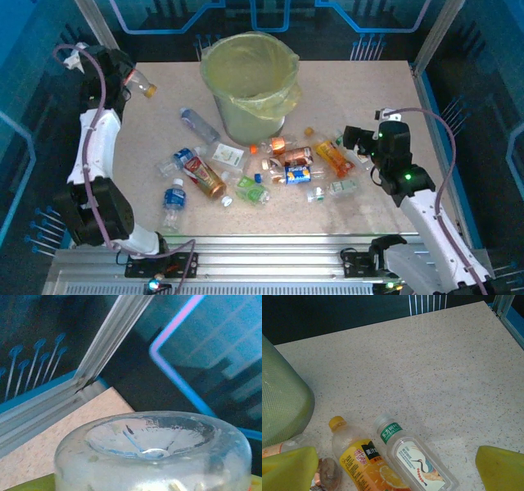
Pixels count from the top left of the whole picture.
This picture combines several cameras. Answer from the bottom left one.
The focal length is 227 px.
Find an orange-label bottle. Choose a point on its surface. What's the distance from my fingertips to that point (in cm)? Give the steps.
Where the fingertips would meet: at (156, 480), depth ≈ 9.3 cm
Orange-label bottle: at (153, 479), depth ≈ 5.2 cm
Forward = object depth - fingertip depth = 5.2 - 9.3 = -4.1 cm
Right of the fingertips ≈ -0.1 cm
Down from the fingertips ≈ -1.5 cm
Straight-line distance = √(forward² + right² + down²) = √((-4.1)² + (-0.1)² + (-1.5)²) = 4.4 cm
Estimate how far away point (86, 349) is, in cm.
46.6
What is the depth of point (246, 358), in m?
0.37
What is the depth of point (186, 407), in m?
0.47
